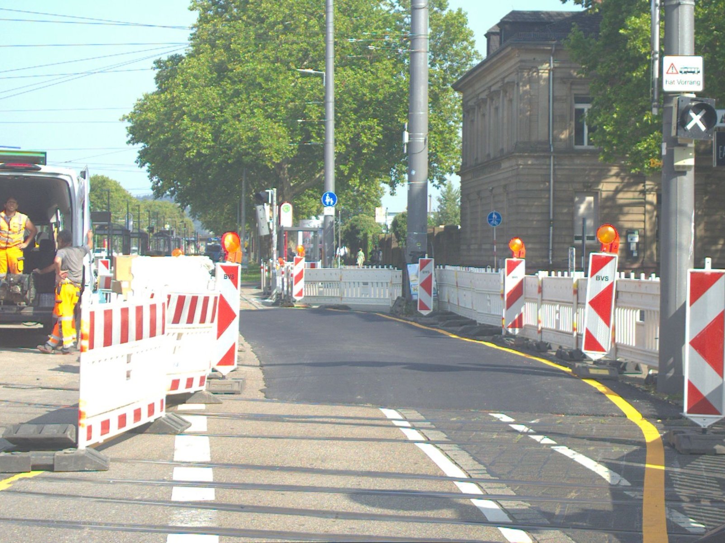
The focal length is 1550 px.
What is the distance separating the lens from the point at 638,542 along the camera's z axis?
7.65 meters

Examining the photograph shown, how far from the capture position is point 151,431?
11962 mm

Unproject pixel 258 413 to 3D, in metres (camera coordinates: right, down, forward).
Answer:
(-0.89, 1.21, 13.31)

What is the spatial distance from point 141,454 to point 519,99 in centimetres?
5735

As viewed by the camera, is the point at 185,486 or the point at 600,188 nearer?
the point at 185,486

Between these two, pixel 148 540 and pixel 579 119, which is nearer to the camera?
pixel 148 540

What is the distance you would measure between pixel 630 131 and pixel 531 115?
10.2 m

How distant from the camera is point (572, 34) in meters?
62.7

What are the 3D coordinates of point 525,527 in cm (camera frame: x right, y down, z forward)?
(84, 133, 807)

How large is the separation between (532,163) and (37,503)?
181ft

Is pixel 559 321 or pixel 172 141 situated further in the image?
pixel 172 141

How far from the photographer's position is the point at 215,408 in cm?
1368

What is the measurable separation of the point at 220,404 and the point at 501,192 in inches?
1956

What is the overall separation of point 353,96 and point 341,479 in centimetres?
6751

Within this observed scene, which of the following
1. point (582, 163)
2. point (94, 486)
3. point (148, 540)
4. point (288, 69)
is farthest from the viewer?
point (288, 69)

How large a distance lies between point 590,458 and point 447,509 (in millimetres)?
2404

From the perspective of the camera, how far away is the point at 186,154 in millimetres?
79112

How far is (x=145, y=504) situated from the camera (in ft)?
28.2

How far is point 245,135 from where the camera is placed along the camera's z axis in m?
74.8

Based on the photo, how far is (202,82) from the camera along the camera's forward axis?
252 feet

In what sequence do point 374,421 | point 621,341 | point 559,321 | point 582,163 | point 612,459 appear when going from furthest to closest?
point 582,163, point 559,321, point 621,341, point 374,421, point 612,459

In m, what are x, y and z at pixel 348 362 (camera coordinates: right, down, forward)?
(-0.17, 1.07, 18.42)

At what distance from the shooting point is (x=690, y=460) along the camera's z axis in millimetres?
10557
